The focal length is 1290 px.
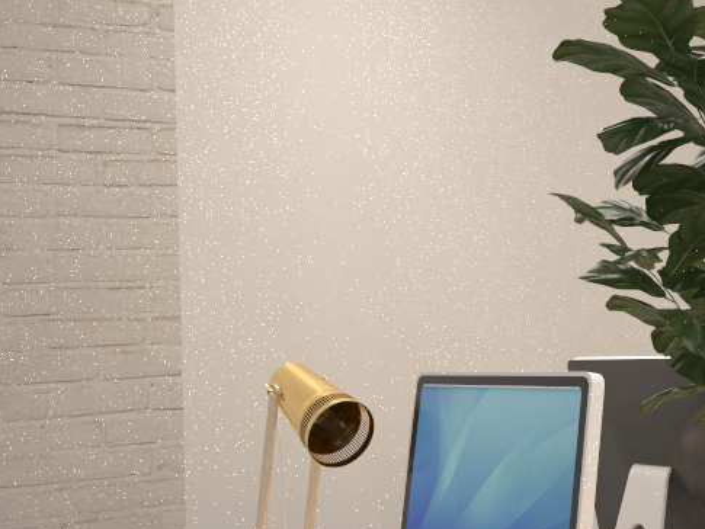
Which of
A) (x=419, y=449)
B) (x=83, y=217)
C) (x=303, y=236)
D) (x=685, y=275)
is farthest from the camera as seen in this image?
(x=303, y=236)

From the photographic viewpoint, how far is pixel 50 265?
9.97 feet

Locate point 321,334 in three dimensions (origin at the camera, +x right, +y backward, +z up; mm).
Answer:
(-75, -3338, -180)

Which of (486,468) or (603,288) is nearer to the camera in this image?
(486,468)

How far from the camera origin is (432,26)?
3.56 meters

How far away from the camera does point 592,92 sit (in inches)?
150

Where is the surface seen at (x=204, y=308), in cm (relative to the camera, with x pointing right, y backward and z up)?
(-36, -320, -11)

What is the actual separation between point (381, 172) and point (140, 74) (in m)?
0.68

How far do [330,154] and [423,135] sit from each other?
291 mm

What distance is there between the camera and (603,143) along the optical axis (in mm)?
1101

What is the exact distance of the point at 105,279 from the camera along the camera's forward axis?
10.1 ft

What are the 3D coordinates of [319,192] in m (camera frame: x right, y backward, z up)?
(-0.08, -3.36, 0.19)

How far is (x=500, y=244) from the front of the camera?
3.61 m

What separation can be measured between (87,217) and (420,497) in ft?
4.30

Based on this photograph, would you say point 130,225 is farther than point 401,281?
No

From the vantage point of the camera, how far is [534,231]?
12.0ft

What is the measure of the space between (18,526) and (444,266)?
1.26 m

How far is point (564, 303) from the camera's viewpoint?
12.1 feet

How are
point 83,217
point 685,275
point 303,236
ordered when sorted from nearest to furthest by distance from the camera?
point 685,275 < point 83,217 < point 303,236

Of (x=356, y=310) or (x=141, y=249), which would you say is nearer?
(x=141, y=249)

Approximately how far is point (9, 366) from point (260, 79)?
93 cm

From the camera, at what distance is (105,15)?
3135mm

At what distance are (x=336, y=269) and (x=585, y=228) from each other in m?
0.83
